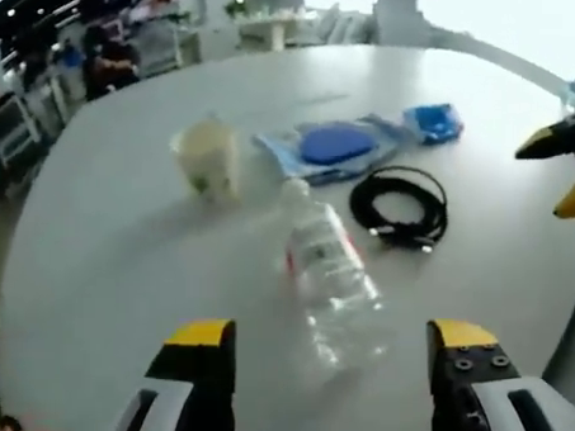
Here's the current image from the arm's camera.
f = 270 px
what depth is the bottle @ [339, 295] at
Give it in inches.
roughly 6.9 in

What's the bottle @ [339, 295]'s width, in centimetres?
roughly 4.9 cm

